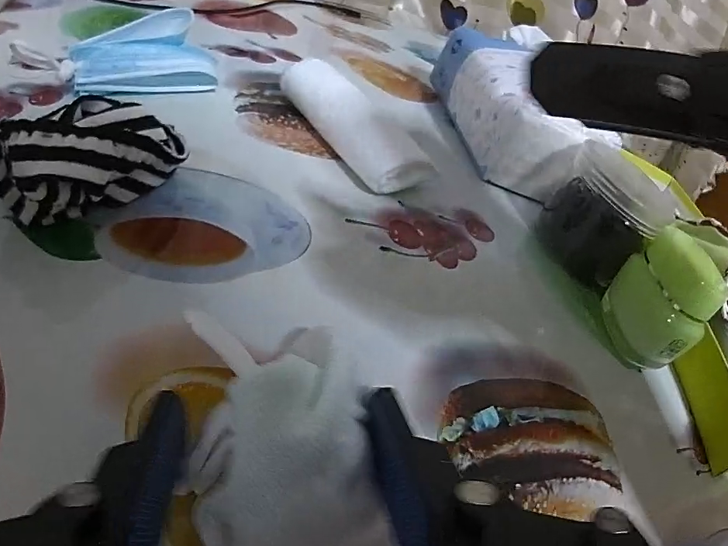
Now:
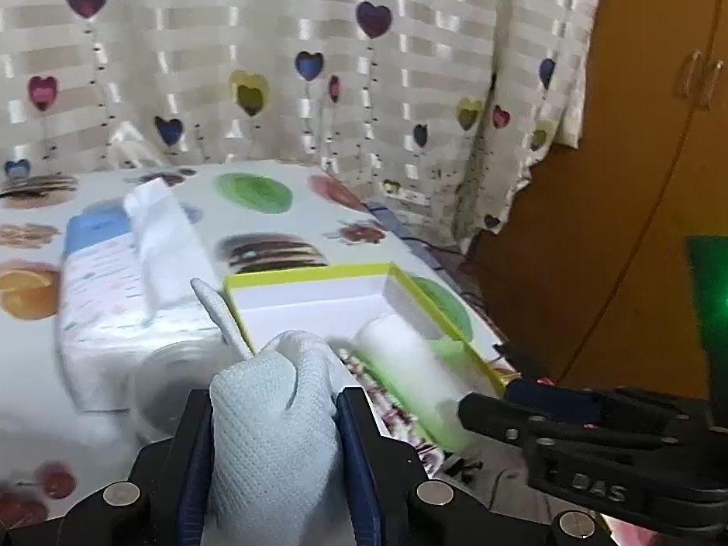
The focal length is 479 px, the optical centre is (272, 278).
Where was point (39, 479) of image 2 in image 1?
[459, 219]
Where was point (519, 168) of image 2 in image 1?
[712, 171]
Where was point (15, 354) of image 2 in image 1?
[398, 117]
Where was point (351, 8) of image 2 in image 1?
out of view
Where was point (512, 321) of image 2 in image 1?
hidden
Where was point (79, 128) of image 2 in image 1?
out of view
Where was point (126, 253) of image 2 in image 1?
hidden
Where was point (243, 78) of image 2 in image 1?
out of view
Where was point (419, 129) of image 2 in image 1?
hidden
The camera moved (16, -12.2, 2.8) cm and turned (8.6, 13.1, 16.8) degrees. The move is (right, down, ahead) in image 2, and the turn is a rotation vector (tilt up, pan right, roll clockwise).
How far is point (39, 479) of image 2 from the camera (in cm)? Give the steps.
In image 1: (459, 219)
Lens distortion: too large to triangulate
Depth by eye ≈ 22.1 cm
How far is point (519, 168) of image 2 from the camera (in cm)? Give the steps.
In image 1: (712, 171)
Lens distortion: too large to triangulate
Depth by eye ≈ 87.9 cm
